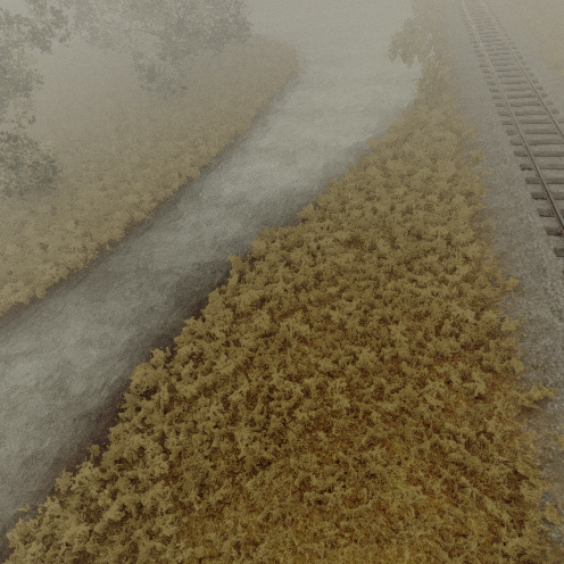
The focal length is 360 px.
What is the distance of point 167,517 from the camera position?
8.56m

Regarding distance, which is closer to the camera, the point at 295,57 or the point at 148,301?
the point at 148,301

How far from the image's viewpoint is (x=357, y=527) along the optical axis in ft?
26.6

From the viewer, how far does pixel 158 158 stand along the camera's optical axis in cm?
2041

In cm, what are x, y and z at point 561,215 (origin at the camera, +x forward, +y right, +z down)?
(1199, 924, -224)

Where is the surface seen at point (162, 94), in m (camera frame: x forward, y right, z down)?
(26.93, -9.28, -14.47)

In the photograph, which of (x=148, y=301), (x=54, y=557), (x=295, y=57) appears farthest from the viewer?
(x=295, y=57)

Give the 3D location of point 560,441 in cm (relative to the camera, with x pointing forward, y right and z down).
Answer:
(796, 581, 331)

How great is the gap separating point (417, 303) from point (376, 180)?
251 inches

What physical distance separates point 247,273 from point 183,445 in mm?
5968

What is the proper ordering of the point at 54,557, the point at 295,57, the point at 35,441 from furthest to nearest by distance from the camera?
1. the point at 295,57
2. the point at 35,441
3. the point at 54,557

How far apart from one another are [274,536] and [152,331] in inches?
283

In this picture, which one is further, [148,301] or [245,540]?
[148,301]

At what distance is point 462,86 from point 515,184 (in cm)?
1041

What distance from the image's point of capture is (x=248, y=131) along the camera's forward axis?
21.9 m

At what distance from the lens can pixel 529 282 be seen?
1088cm

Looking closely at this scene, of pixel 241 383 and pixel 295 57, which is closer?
pixel 241 383

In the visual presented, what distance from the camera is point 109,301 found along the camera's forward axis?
1374 cm

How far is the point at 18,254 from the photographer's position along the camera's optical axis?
15.5 metres

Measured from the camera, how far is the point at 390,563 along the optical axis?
7.67 meters

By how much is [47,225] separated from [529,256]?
20119 millimetres

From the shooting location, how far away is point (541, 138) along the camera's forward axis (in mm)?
15573
